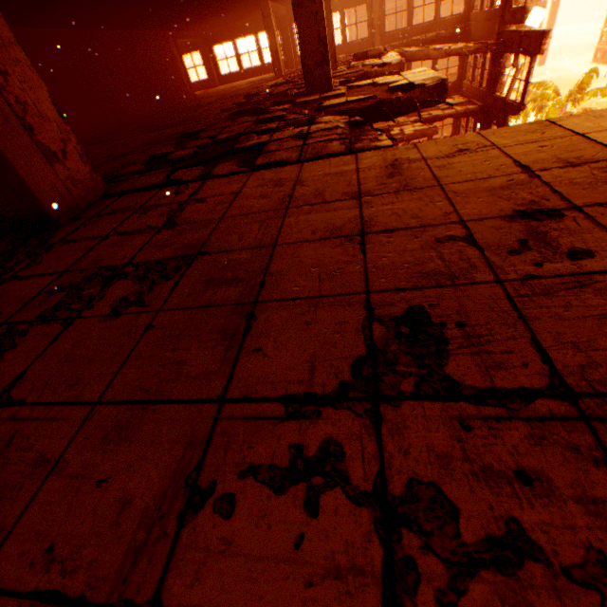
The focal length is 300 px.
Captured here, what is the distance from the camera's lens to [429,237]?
1.67 metres

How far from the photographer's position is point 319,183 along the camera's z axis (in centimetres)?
264

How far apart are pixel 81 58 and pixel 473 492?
14.0m

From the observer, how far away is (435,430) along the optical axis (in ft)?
2.94

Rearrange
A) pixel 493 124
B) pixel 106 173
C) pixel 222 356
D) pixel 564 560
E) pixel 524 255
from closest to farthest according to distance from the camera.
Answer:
pixel 564 560 → pixel 222 356 → pixel 524 255 → pixel 106 173 → pixel 493 124

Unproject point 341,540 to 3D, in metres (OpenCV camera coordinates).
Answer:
(0.09, 0.58, 0.75)

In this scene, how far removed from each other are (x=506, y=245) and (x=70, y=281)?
2.74 metres

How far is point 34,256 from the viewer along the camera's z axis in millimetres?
2686

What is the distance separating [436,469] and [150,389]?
1.08 meters

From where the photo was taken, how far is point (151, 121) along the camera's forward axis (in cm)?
1036

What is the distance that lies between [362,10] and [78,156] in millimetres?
33567

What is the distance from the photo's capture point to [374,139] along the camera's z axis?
3301 millimetres

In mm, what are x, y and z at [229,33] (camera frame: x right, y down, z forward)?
(-4295, -15767, 17734)

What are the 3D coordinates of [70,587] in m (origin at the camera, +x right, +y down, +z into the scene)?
(-0.60, 0.73, 0.78)

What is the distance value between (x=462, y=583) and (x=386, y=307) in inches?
35.0

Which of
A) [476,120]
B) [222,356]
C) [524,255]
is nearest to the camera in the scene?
[222,356]

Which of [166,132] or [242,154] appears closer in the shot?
[242,154]

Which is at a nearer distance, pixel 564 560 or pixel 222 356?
pixel 564 560

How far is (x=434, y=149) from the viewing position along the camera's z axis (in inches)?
107

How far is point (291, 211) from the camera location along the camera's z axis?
2.30 m

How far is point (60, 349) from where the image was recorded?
1.57 meters

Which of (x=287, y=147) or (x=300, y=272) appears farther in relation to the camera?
(x=287, y=147)

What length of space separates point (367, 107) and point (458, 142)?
9.43ft
